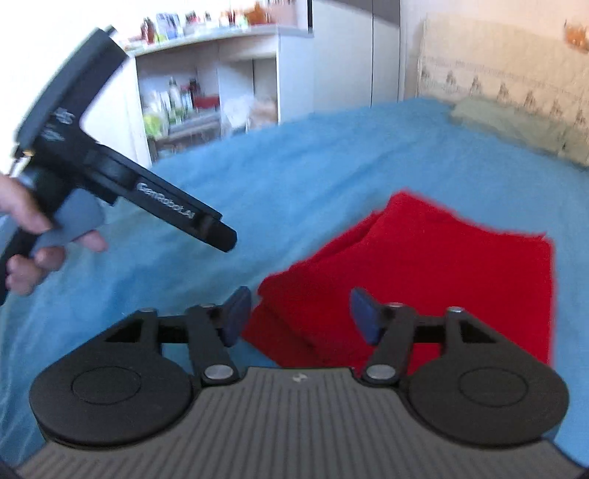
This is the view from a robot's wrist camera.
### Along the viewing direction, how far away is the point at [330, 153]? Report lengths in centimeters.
~47.8 cm

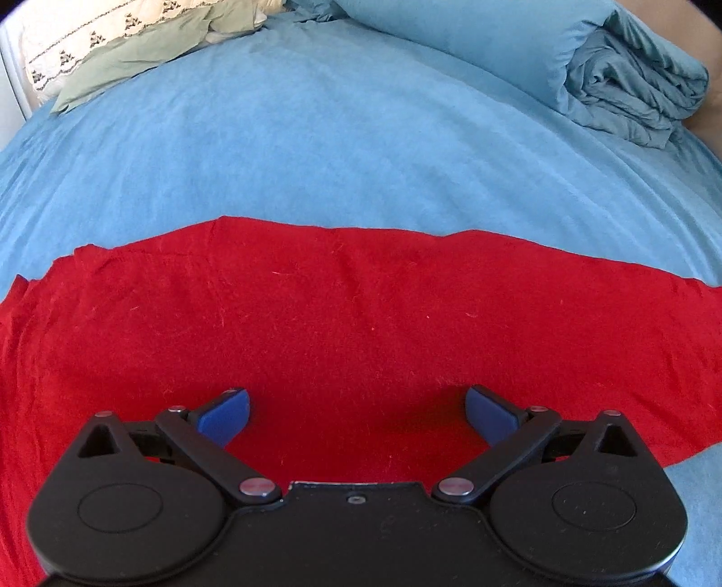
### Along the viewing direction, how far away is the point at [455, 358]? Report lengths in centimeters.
~13.3 cm

